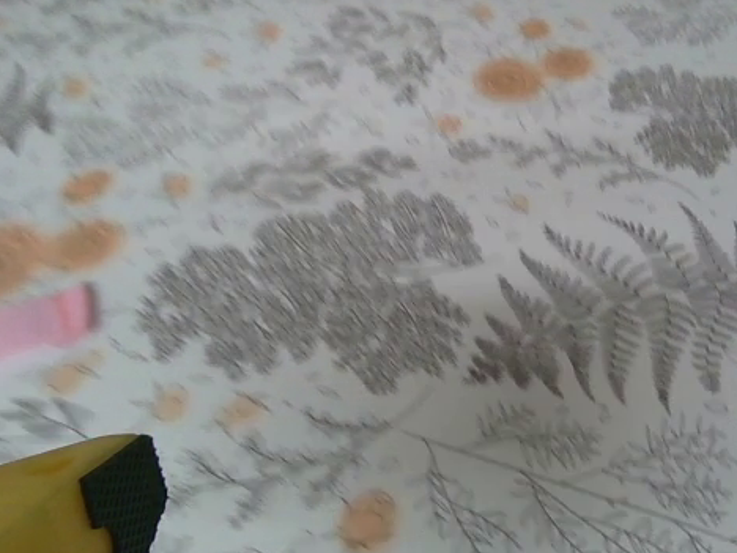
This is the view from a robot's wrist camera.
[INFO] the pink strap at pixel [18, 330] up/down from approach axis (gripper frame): 7.9cm down
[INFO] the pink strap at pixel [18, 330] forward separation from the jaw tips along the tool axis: 15.0cm
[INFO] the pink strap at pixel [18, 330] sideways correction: 18.8cm to the left
